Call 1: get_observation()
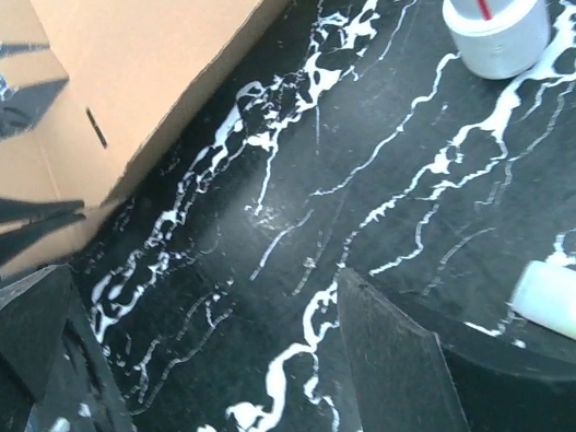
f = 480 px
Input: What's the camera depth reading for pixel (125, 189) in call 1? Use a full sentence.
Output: Measured from the camera, pixel (125, 189) in call 1 is 33 cm away.
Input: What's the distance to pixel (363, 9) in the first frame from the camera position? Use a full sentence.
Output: Looking through the camera, pixel (363, 9) in the first frame is about 28 cm away.
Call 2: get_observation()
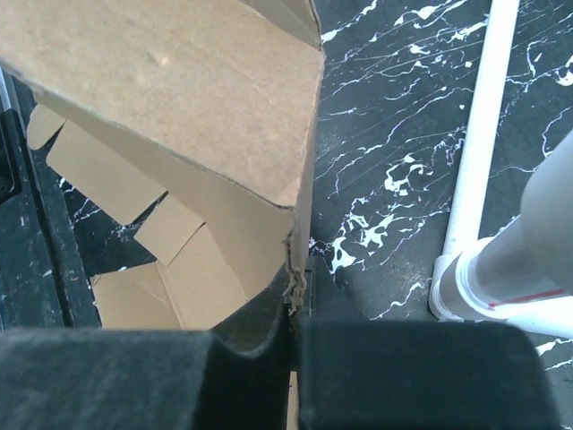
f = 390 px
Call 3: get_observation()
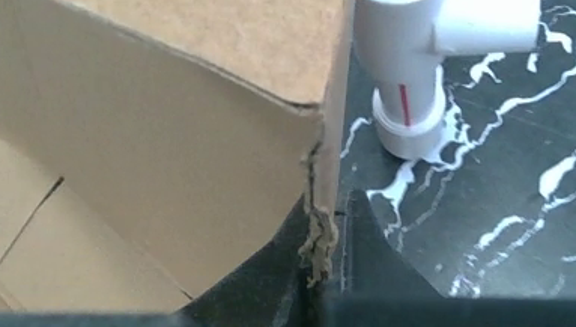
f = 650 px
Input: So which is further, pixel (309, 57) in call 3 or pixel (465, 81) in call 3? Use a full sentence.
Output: Depth comparison of pixel (309, 57) in call 3 and pixel (465, 81) in call 3: the farther is pixel (465, 81) in call 3.
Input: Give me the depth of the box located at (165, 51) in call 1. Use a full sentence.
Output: The camera sees the box located at (165, 51) in call 1 at a depth of 36 cm.
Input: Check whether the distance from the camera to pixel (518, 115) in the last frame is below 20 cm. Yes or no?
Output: no
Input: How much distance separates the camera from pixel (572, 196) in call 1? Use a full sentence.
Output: The camera is separated from pixel (572, 196) in call 1 by 21 cm.
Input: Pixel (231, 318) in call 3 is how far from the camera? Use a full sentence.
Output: The distance between the camera and pixel (231, 318) in call 3 comes out to 8 cm.
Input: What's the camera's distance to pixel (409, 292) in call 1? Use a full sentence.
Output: From the lens, pixel (409, 292) in call 1 is about 23 cm away.
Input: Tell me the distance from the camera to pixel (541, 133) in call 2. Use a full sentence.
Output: Pixel (541, 133) in call 2 appears at a camera distance of 33 cm.
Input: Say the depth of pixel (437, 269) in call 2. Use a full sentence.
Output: The camera is separated from pixel (437, 269) in call 2 by 30 cm.
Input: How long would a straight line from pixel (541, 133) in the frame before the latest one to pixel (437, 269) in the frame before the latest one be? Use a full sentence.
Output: Pixel (541, 133) in the frame before the latest one and pixel (437, 269) in the frame before the latest one sit about 16 cm from each other.
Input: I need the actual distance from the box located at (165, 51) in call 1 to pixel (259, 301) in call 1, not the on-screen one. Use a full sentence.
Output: A string stretched from the box located at (165, 51) in call 1 to pixel (259, 301) in call 1 would measure 21 cm.
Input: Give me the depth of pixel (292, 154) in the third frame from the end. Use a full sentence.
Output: Pixel (292, 154) in the third frame from the end lies at roughly 28 cm from the camera.
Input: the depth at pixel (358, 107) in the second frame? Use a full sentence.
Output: The z-distance from the camera to pixel (358, 107) in the second frame is 39 cm.
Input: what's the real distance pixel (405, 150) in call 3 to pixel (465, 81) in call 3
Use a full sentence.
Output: The direct distance between pixel (405, 150) in call 3 and pixel (465, 81) in call 3 works out to 6 cm.
